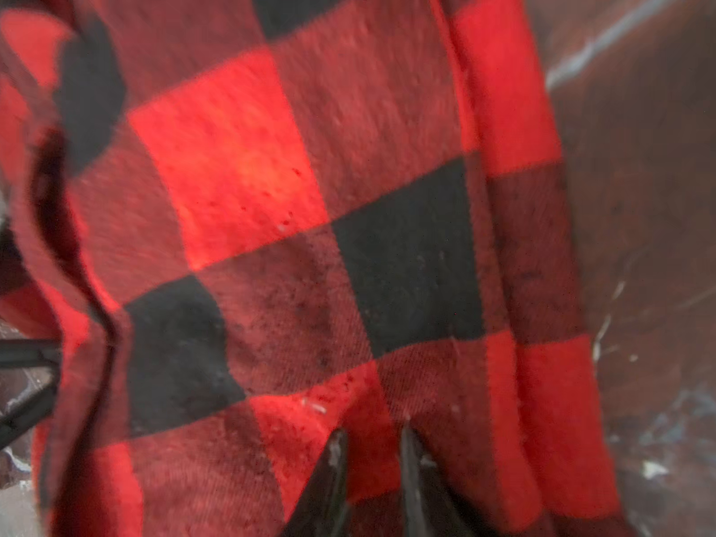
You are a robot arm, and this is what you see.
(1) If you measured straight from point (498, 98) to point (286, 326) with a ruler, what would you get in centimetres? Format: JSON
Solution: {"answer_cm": 7.9}
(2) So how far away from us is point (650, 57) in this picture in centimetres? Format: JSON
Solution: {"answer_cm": 6.2}
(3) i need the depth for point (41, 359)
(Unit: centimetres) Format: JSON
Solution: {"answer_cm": 11.7}
